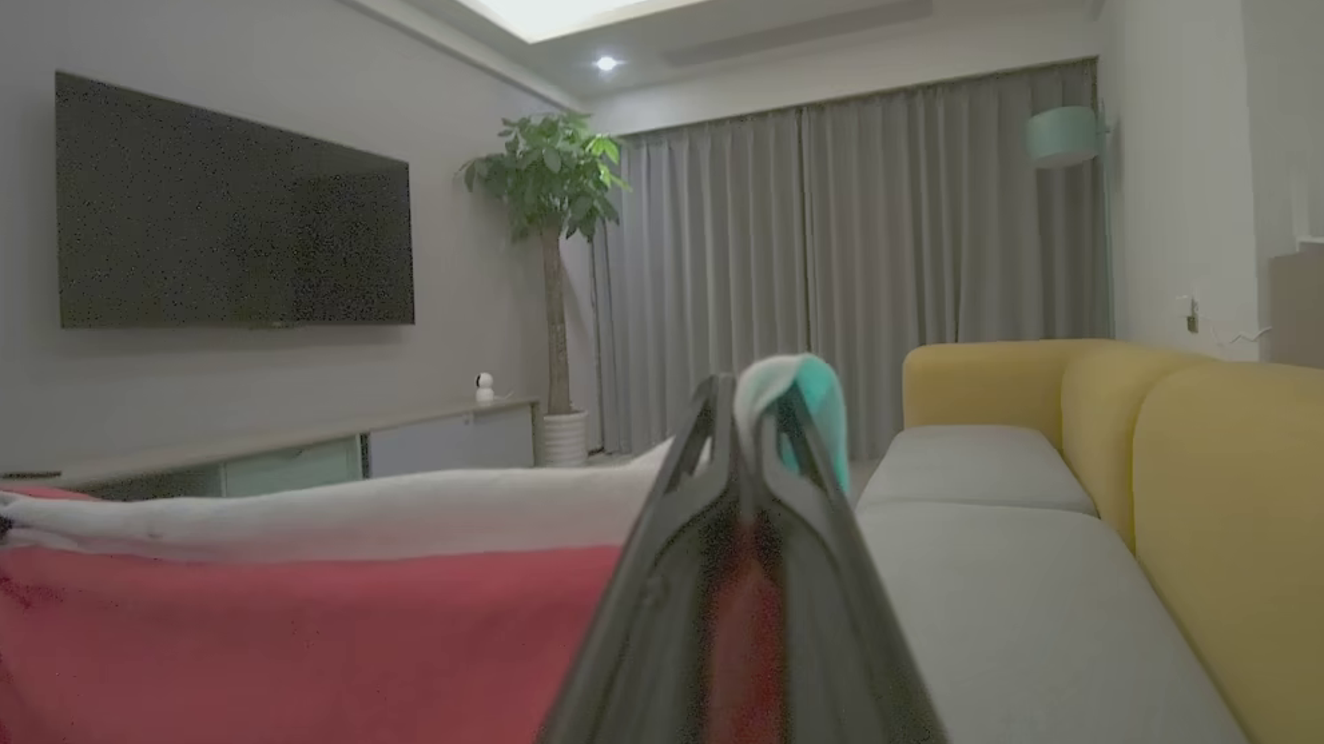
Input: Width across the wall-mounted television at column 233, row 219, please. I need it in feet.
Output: 2
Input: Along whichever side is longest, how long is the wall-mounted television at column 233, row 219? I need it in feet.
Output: 4
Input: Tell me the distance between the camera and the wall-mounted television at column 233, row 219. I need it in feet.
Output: 7
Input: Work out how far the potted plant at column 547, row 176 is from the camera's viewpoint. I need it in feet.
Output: 11
